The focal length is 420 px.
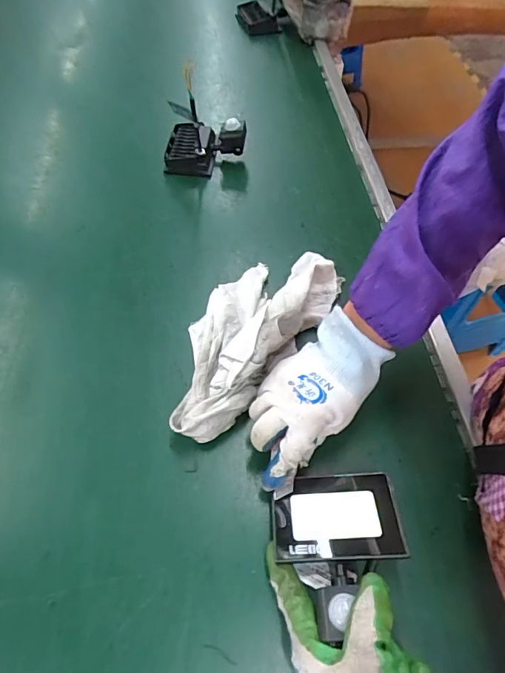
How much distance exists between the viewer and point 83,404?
452 mm

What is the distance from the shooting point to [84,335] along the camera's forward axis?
50.6 cm

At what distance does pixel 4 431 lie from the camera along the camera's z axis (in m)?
0.427

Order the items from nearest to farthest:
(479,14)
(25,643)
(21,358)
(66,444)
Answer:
1. (25,643)
2. (66,444)
3. (21,358)
4. (479,14)

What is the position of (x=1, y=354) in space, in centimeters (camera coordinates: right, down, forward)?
(-28.7, 2.1, 48.0)

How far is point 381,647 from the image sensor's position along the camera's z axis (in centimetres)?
27.0

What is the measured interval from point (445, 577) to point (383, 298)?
0.257 metres

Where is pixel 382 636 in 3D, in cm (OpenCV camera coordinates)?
(8.5, 19.7, 27.5)

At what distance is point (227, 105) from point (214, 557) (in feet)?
2.411

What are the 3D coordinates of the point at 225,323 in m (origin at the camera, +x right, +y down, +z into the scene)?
(-0.031, -0.015, 0.475)

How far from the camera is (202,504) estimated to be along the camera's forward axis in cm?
39.9

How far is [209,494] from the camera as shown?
40.5 cm

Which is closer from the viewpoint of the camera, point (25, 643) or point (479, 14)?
point (25, 643)

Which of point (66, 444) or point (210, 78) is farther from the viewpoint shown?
point (210, 78)

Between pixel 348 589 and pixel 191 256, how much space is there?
418mm

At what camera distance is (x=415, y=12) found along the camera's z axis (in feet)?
3.291

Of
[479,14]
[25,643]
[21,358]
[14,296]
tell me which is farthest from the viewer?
[479,14]

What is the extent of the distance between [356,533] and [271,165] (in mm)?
566

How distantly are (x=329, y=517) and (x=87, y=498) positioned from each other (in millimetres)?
227

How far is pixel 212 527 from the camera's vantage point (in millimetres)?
389

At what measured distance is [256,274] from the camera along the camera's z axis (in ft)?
1.778

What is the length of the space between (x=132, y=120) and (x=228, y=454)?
0.647 metres

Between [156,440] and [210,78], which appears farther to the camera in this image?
[210,78]
